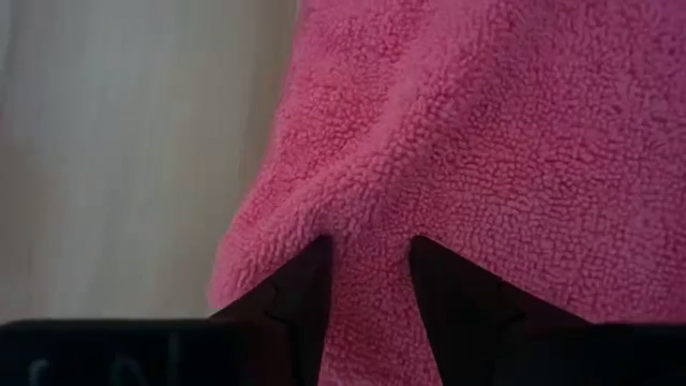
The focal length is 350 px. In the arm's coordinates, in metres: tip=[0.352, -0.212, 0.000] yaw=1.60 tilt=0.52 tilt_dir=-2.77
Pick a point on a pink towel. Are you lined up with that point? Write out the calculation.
Pink towel: pixel (370, 229)
Where the gripper would land: (377, 256)
Offset right in the picture ≈ -0.002 m
Offset up in the picture ≈ 0.008 m
Picture right, in the arm's axes = (cos(yaw), sin(yaw)) = (cos(1.60), sin(1.60)) = (-0.029, 1.000)
Picture up, in the arm's axes = (-sin(yaw), cos(yaw)) = (-1.000, -0.029)
Move = offset right × picture right + offset up × picture up = -0.002 × (-0.029, 1.000) + 0.008 × (-1.000, -0.029) = (-0.008, -0.002) m
New position = tip + move = (0.352, -0.212) + (-0.008, -0.002) = (0.344, -0.214) m
Distance to move = √((-0.008)² + (-0.002)²) = 0.008 m
Lined up (within 0.02 m)? 0.008 < 0.02, so yes
